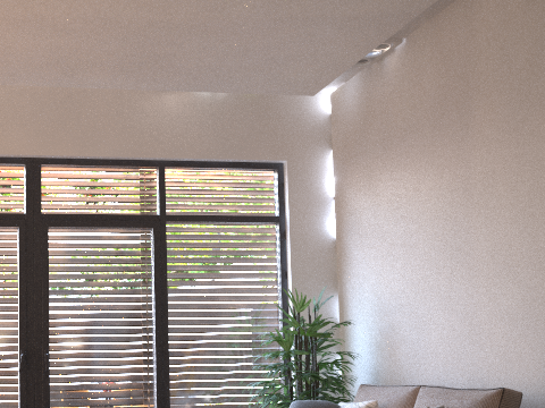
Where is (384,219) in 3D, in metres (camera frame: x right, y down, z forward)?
(0.89, 0.13, 8.24)

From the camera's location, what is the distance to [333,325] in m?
8.39

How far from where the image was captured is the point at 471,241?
6897 millimetres

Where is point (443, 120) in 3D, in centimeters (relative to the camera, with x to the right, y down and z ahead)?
(120, -58, 733)

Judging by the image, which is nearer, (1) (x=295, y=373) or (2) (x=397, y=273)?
(2) (x=397, y=273)

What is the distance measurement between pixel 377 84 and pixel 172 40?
195 centimetres

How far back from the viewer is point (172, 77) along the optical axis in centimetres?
822

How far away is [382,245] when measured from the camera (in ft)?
27.1

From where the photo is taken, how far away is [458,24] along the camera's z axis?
7158 mm

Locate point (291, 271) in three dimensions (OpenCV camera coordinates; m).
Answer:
(0.16, 0.61, 9.05)

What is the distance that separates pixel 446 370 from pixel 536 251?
1387 millimetres

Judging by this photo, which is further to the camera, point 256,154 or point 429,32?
point 256,154

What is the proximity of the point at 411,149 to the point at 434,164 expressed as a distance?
40cm

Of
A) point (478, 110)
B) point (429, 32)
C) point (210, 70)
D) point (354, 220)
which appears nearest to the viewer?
point (478, 110)

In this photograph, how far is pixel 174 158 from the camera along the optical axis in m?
8.89

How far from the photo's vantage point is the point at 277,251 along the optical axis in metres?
9.22

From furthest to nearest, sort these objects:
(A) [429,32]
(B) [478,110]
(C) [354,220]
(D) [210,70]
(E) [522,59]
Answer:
(C) [354,220] > (D) [210,70] > (A) [429,32] > (B) [478,110] > (E) [522,59]

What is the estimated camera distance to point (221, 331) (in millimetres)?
8947

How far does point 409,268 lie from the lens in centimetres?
779

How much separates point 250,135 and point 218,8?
2.53 m

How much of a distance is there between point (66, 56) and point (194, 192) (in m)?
2.04

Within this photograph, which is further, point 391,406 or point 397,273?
point 397,273

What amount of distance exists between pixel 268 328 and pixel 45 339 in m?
2.01
